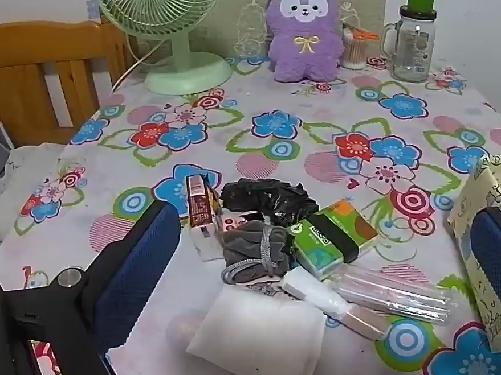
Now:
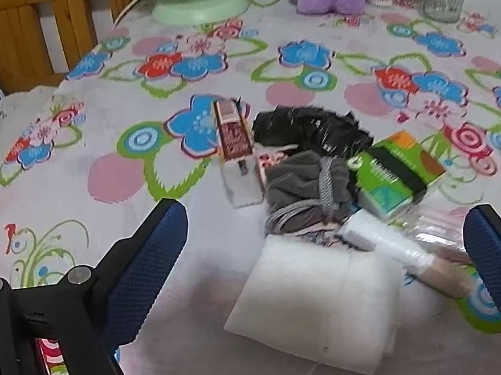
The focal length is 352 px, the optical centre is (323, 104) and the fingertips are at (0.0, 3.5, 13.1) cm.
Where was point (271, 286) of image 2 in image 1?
[221, 321]
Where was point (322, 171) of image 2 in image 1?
[263, 237]
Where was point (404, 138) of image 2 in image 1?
[344, 206]
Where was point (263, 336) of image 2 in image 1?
[214, 358]
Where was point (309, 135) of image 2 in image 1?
[263, 203]
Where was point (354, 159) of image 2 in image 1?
[296, 225]
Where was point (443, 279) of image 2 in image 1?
[360, 325]
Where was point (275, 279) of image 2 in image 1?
[223, 316]
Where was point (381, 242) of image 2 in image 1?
[310, 293]
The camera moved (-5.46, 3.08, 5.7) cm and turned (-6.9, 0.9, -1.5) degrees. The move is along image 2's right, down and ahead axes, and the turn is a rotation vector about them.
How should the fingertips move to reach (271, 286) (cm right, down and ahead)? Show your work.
Same point in image 1: (221, 321)
Lens distortion: too large to triangulate
Depth by eye ≈ 18.0 cm
Right of the camera ≈ -3.0 cm
Down from the camera ≈ 10.4 cm
From the fingertips = (right, down, depth) - fingertips = (-3.0, 10.4, 18.0) - (0.0, 3.5, 13.1) = (-3.0, 6.9, 4.9) cm
If I closed now, would that point be between the fingertips? no
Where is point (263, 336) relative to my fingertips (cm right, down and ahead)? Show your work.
Same point in image 1: (214, 358)
Lens distortion: too large to triangulate
Depth by eye ≈ 16.2 cm
Right of the camera ≈ -3.4 cm
Down from the camera ≈ 12.9 cm
From the fingertips = (right, down, depth) - fingertips = (-3.4, 12.9, 16.2) - (0.0, 3.5, 13.1) = (-3.4, 9.4, 3.1) cm
If I closed now, would that point be between the fingertips? no
